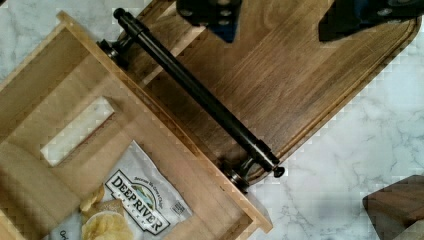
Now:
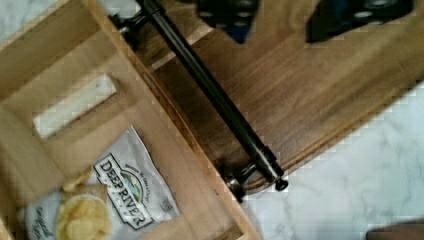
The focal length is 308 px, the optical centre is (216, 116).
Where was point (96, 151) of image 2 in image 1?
[104, 169]
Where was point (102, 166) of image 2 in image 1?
[113, 182]
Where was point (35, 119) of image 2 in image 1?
[42, 149]
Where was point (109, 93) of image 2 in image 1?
[108, 115]
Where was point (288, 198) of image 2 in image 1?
[287, 181]
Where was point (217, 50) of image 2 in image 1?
[201, 57]
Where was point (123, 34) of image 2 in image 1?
[113, 58]
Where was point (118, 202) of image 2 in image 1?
[134, 213]
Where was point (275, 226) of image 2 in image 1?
[280, 208]
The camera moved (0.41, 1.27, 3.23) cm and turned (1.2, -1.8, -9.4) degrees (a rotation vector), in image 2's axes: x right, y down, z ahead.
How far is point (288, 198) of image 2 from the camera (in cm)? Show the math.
Same point in image 1: (287, 181)
Lens distortion: small
With the camera's turn undone = (287, 181) rotated by (-1.2, 1.8, 9.4) degrees = (285, 200)
Disparity in x = 285 − 288 = -3 px, too small to triangulate
Depth ≈ 41.3 cm
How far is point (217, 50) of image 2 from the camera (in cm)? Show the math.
Same point in image 1: (201, 57)
Lens distortion: small
With the camera's turn undone = (201, 57) rotated by (-1.2, 1.8, 9.4) degrees = (220, 63)
Disparity in y = 63 − 50 = 13 px
Pixels from centre = 63 − 116 = -53 px
Depth = (focal length × move down − pixels from centre × move ahead) ÷ disparity = (308 × 1.27 − (-53) × 3.23) ÷ 13 = (391.16 − (-171.19)) ÷ 13 = 562.35 ÷ 13 = 43.3 cm
